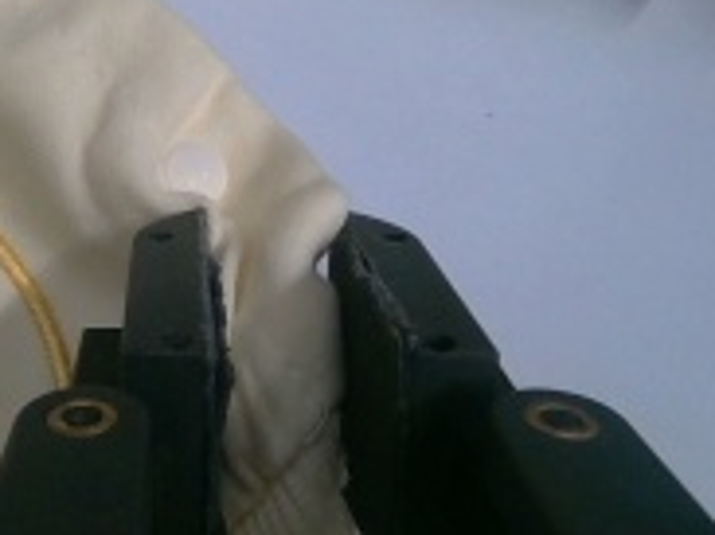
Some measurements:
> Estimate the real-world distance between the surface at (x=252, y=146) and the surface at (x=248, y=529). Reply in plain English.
About 0.042 metres.
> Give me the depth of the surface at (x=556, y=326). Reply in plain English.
Looks like 0.164 metres.
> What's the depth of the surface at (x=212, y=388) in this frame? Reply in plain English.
0.075 metres, roughly.
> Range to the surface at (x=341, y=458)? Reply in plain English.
It's 0.090 metres away.
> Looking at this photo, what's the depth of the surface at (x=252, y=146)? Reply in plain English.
The camera is 0.097 metres from the surface at (x=252, y=146).
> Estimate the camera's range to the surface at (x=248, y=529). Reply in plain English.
Its depth is about 0.087 metres.
